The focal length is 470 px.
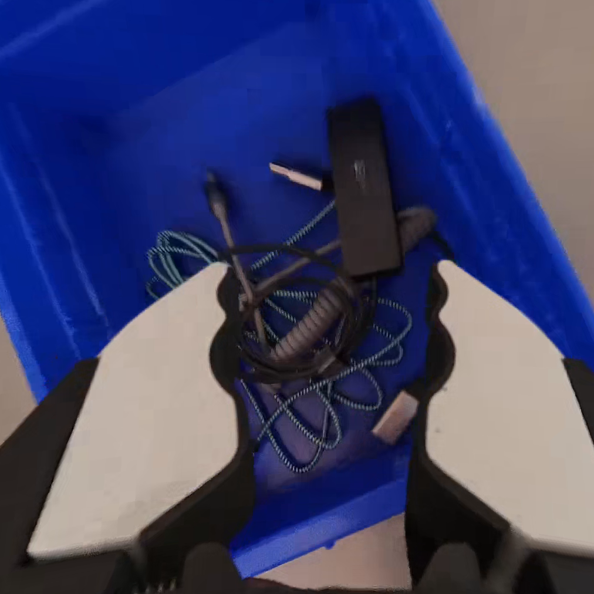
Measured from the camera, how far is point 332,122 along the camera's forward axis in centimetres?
27.7

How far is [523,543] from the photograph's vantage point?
0.191ft

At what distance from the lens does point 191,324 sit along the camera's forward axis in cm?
10.2

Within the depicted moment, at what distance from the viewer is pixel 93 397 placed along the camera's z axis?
8.5 cm

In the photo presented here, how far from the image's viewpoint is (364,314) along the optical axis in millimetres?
253

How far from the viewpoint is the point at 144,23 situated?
0.261 metres

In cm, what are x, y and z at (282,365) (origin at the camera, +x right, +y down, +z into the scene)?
(-0.6, 3.8, 25.8)

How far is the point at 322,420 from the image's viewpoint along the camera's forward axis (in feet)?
0.929

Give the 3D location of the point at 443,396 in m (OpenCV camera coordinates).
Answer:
(0.026, 0.018, 0.080)

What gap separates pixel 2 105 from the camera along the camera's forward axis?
0.869 ft

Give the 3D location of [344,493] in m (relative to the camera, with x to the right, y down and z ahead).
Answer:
(0.026, 0.103, 0.243)

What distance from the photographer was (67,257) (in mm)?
258
